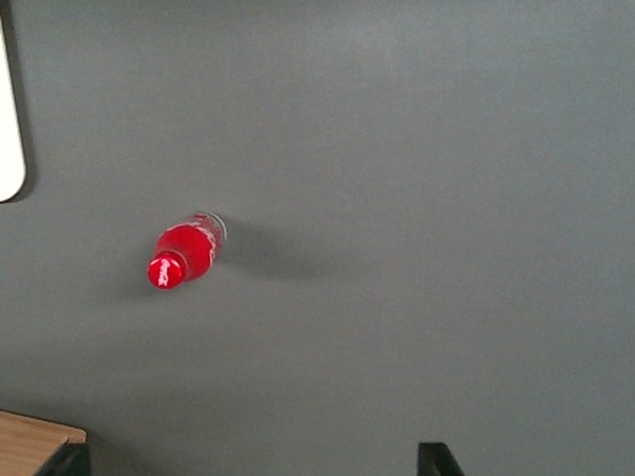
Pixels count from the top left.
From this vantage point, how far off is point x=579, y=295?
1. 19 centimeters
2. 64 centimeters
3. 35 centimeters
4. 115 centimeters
2
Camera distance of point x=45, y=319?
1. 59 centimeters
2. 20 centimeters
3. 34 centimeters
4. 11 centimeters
1
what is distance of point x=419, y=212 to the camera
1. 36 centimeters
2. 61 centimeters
2
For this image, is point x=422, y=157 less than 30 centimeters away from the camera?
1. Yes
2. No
2
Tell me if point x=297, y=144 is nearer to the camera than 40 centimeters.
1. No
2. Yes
1
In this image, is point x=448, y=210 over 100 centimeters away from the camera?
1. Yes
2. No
2
